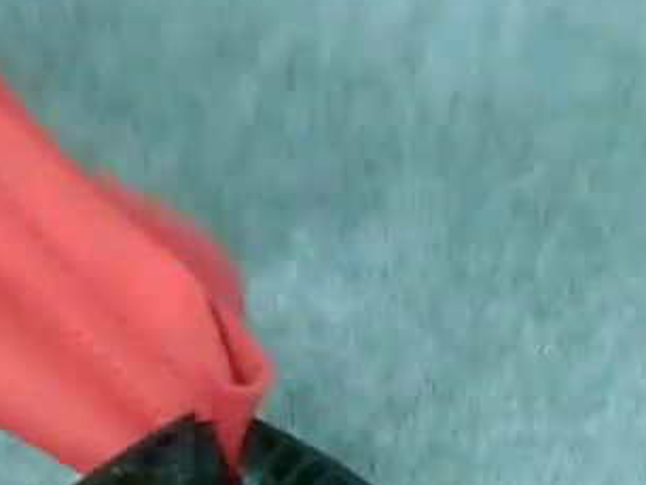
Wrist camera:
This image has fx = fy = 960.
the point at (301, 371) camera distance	279 mm
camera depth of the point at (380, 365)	287 mm
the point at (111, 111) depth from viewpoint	257 mm
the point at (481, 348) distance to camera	297 mm
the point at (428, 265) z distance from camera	289 mm
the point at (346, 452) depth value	285 mm
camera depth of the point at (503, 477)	302 mm
